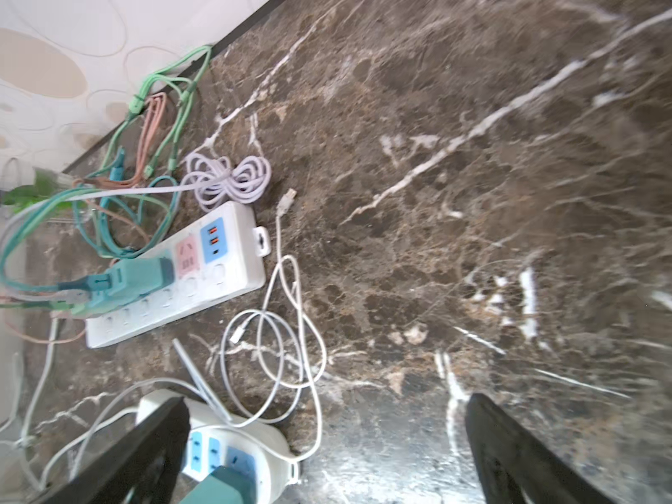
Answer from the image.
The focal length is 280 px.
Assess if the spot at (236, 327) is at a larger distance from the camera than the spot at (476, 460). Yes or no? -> yes
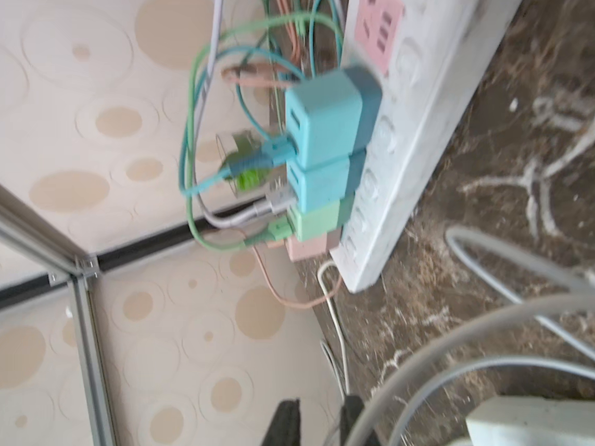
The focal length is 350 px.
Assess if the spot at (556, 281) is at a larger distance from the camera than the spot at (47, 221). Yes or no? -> no
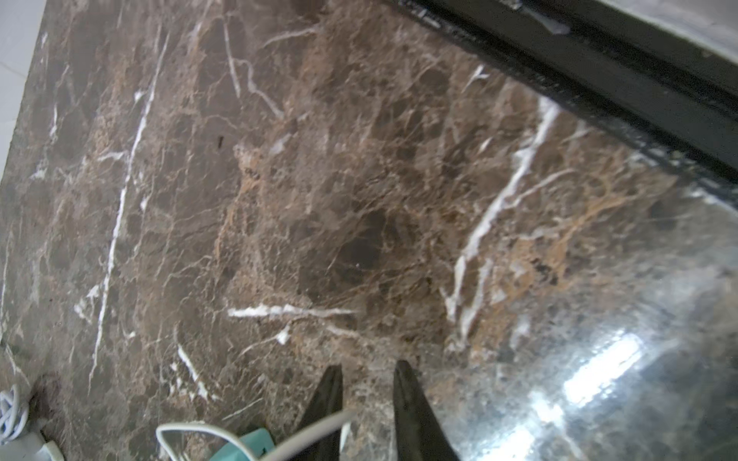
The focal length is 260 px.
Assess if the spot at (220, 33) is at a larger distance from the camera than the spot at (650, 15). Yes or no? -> yes
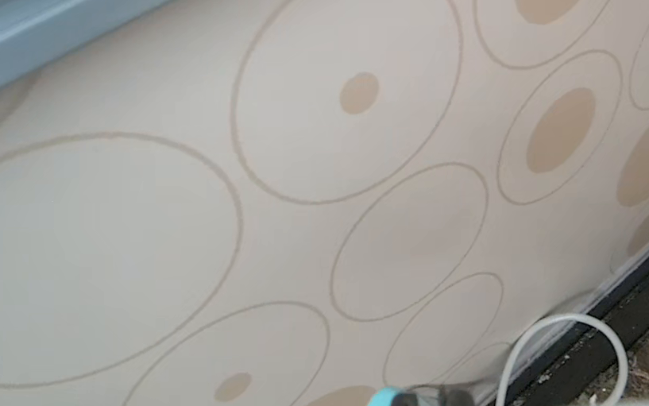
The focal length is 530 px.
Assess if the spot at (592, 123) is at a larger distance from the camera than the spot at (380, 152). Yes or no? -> yes
